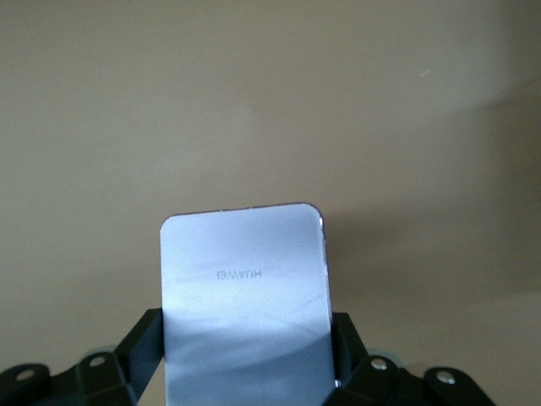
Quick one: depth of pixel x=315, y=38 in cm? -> Roughly 34.7 centimetres.
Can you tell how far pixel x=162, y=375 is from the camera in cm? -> Roughly 37.5 centimetres.
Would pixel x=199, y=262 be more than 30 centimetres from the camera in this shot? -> No.
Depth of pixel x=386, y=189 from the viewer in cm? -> Roughly 35.6 centimetres.
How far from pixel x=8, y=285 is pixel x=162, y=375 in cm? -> Roughly 19.6 centimetres.
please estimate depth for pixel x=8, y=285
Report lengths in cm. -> Roughly 35.6 centimetres.
